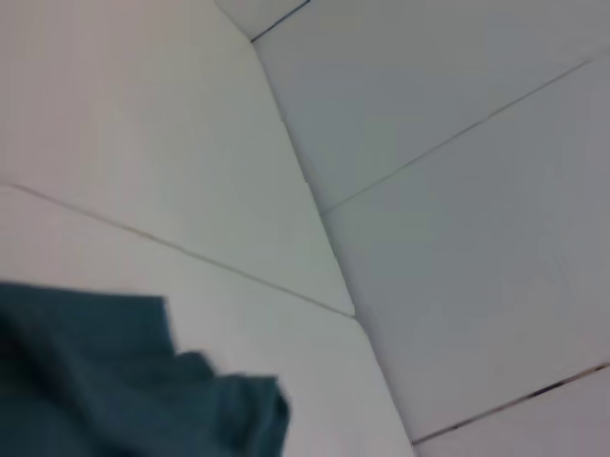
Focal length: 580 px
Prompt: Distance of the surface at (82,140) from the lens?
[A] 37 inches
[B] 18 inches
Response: [B]

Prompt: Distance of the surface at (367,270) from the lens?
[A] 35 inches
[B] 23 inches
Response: [A]

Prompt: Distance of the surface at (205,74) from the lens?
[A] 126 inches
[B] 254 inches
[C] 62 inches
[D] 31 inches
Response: [D]

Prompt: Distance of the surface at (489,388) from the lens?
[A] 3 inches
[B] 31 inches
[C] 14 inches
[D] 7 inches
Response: [B]

